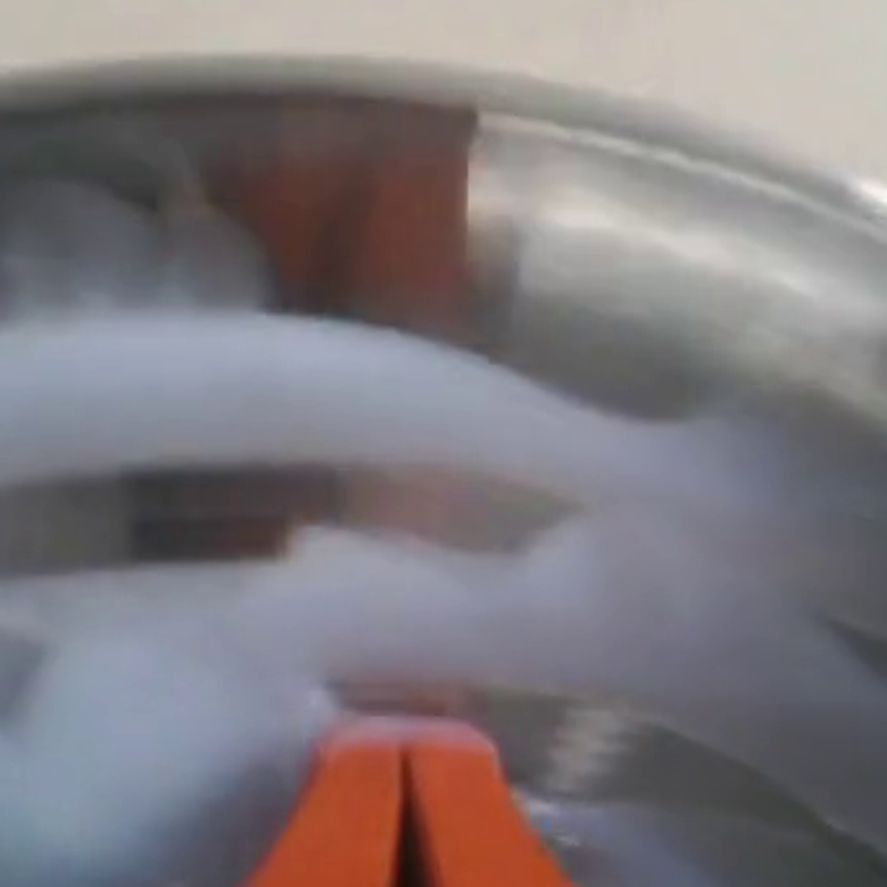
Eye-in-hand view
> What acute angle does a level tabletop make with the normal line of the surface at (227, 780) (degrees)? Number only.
88
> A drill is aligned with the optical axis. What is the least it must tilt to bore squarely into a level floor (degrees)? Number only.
10
